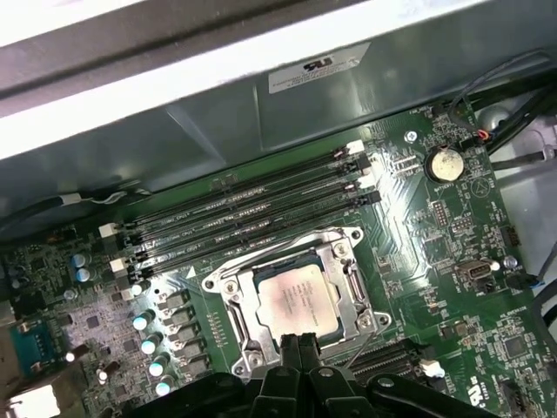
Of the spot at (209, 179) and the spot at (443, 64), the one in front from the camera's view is the spot at (443, 64).
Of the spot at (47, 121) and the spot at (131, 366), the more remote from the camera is the spot at (131, 366).
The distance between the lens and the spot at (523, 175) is 23 cm.
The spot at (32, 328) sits 21 cm from the camera.
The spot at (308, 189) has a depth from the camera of 21 cm.
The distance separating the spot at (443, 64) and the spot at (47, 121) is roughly 15 cm.
